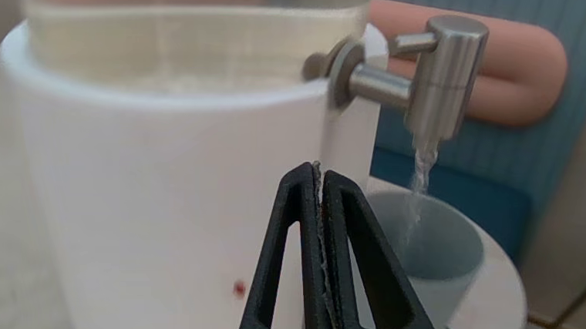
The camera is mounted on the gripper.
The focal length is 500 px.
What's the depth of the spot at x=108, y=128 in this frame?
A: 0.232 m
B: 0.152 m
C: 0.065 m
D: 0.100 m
A
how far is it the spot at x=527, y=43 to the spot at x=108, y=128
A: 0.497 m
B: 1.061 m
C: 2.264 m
B
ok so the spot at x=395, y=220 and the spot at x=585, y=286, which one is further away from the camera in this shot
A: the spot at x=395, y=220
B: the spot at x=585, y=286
B
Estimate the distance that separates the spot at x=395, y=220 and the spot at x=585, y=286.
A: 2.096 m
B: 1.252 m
B
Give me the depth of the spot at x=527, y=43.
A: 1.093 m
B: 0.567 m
A
